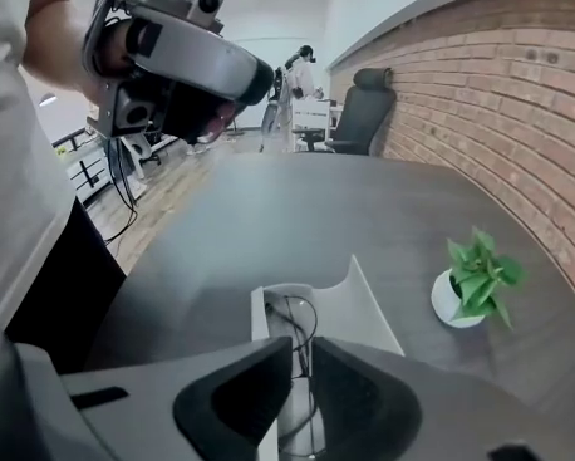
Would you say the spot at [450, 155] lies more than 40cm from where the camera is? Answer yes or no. yes
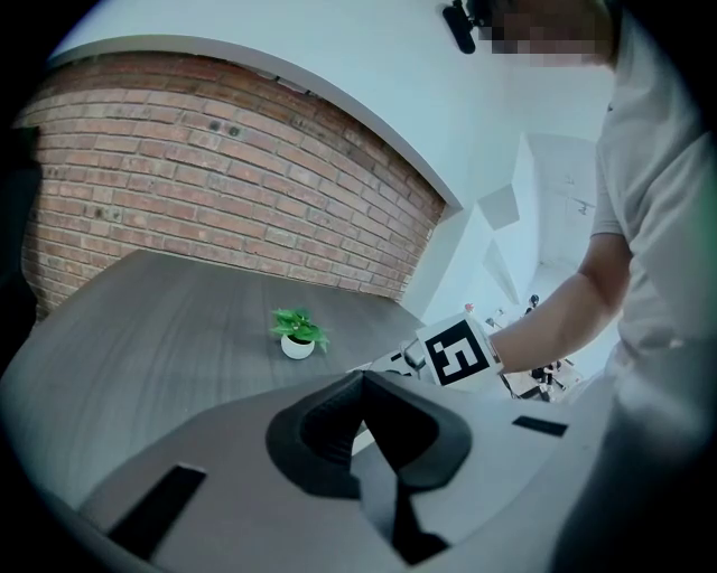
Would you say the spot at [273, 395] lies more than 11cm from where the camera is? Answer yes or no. no
